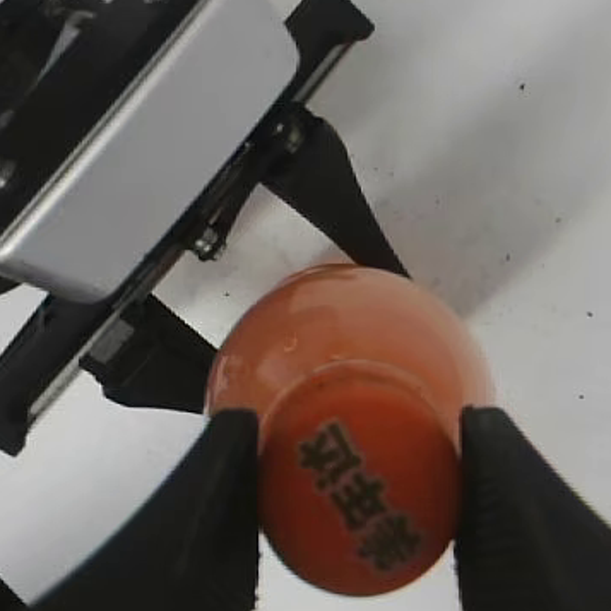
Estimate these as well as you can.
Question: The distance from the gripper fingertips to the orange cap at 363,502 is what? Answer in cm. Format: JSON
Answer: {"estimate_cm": 0.9}

